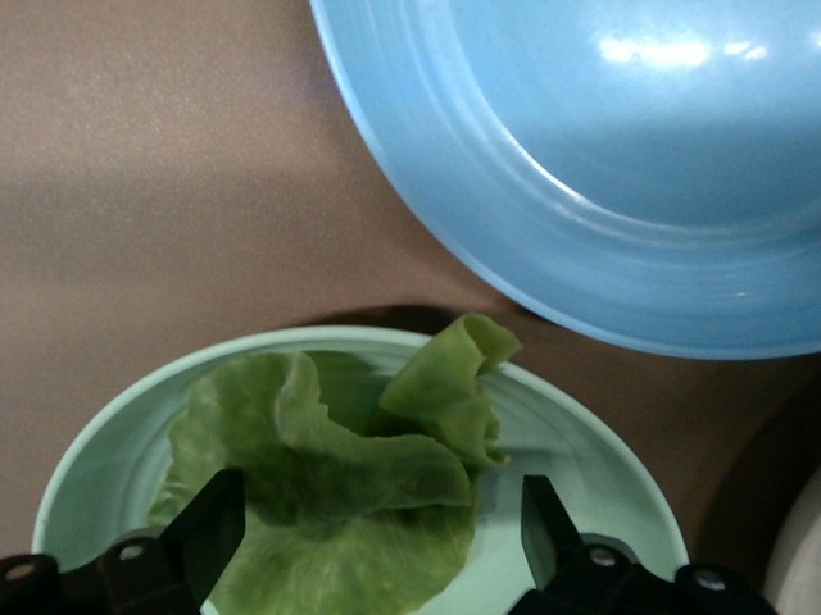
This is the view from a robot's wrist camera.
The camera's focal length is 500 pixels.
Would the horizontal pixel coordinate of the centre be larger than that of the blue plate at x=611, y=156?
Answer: No.
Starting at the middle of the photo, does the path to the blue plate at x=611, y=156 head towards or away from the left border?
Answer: Away from.
